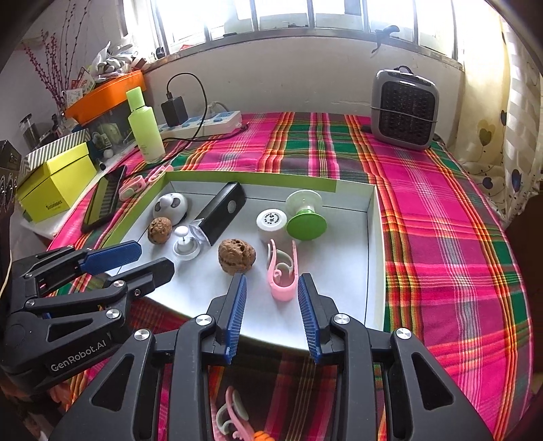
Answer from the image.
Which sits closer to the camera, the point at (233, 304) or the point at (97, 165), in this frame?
The point at (233, 304).

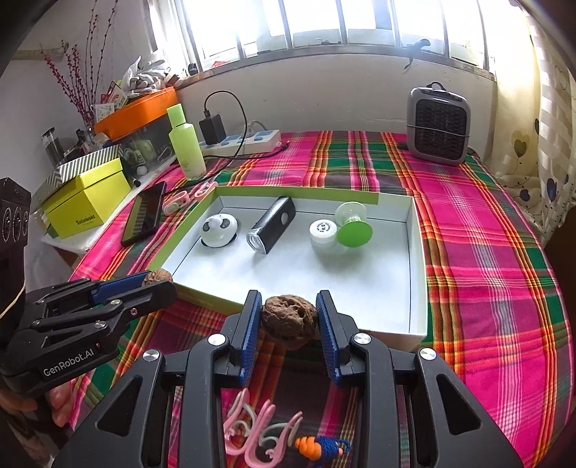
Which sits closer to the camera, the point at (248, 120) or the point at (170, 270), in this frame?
The point at (170, 270).

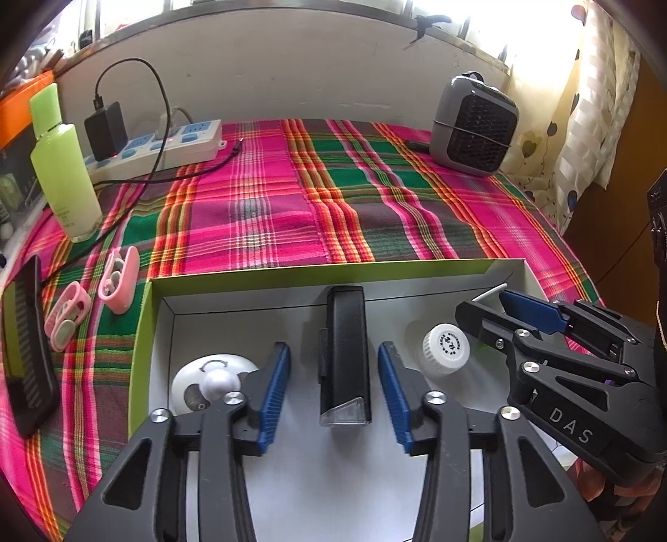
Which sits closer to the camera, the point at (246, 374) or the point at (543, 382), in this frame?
The point at (543, 382).

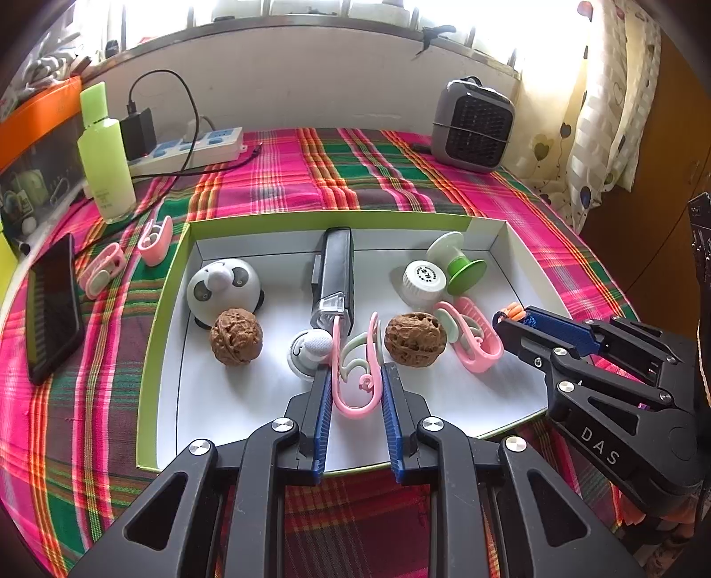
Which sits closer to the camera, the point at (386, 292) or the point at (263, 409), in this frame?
The point at (263, 409).

